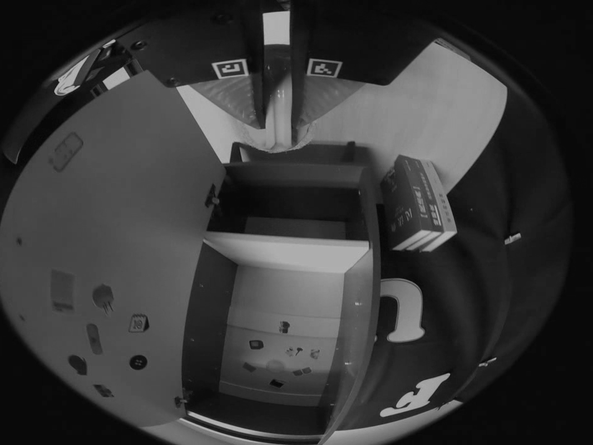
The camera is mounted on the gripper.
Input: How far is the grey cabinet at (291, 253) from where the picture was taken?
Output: 41.8 cm
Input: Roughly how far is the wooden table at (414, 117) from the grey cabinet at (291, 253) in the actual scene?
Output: 48.0 cm
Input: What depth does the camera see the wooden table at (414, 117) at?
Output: 35.7 cm
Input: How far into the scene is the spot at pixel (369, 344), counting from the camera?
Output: 26.3 cm
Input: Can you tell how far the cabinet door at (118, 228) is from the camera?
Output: 17.2 cm
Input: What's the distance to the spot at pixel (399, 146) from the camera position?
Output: 45.8 cm
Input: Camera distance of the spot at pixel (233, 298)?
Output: 58.1 cm
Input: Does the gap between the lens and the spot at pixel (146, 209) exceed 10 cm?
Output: yep
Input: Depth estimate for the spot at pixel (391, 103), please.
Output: 33.6 cm
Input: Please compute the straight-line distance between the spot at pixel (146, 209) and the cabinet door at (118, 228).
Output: 6.0 cm
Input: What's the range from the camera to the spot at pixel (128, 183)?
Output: 18.4 cm
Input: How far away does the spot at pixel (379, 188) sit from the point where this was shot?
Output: 65.7 cm
